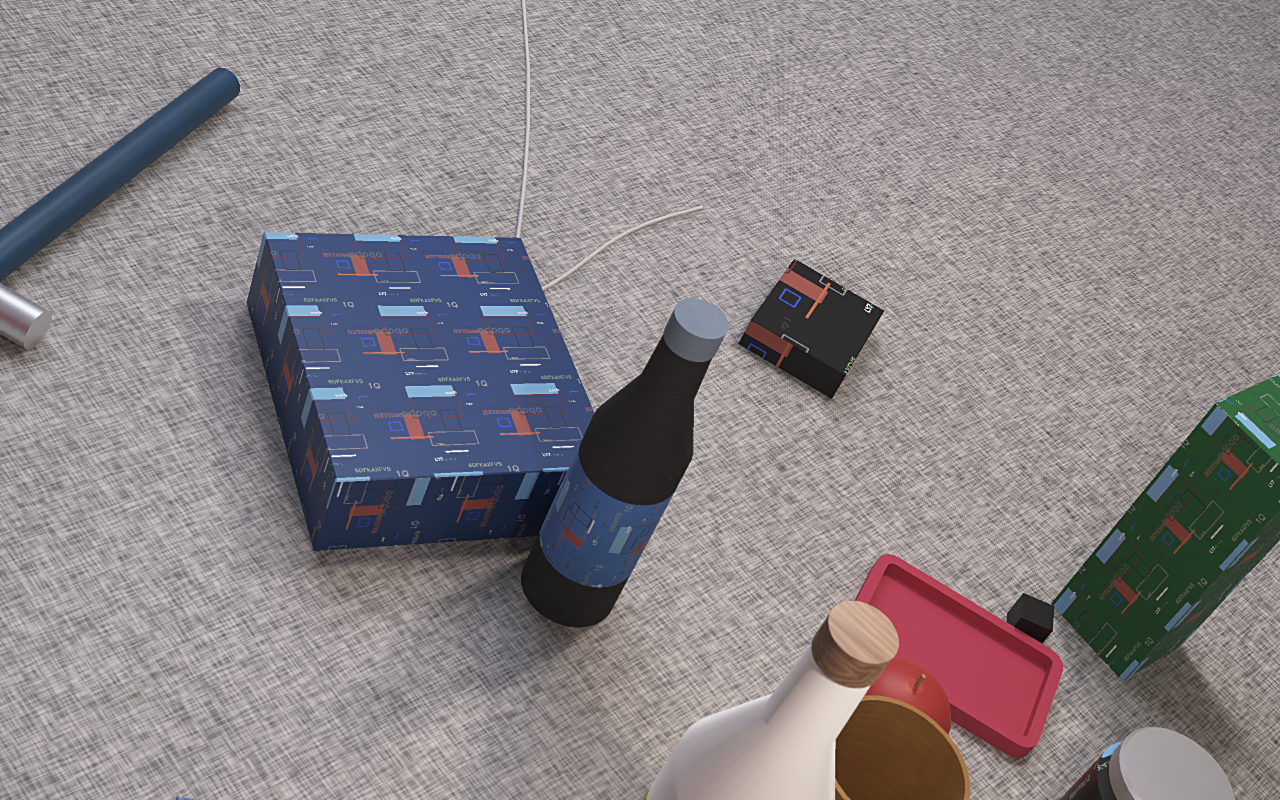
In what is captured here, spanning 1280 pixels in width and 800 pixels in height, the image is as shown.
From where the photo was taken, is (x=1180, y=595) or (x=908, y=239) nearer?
(x=1180, y=595)

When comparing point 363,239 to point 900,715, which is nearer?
point 900,715

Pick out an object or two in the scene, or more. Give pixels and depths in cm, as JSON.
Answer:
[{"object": "cube", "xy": [1032, 617], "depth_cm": 111.0}]

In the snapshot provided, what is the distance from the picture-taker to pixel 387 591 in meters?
0.978

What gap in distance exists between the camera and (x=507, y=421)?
1.015 m

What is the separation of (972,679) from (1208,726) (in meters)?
0.178

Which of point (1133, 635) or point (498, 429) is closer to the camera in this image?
point (498, 429)

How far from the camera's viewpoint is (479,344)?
105.3 cm

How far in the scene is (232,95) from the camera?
1.221 m

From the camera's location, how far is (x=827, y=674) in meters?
0.659

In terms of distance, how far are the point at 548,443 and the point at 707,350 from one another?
6.95 inches

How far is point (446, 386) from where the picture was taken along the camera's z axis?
1018 millimetres

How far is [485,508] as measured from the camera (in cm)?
100.5

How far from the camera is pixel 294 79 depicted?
128.3 cm

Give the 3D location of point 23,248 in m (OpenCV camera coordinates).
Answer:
(-0.380, -0.093, 1.041)

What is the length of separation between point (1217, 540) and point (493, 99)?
65.3 cm

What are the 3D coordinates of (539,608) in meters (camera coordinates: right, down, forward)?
(-0.060, 0.124, 1.003)

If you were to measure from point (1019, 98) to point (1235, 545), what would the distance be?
0.720m
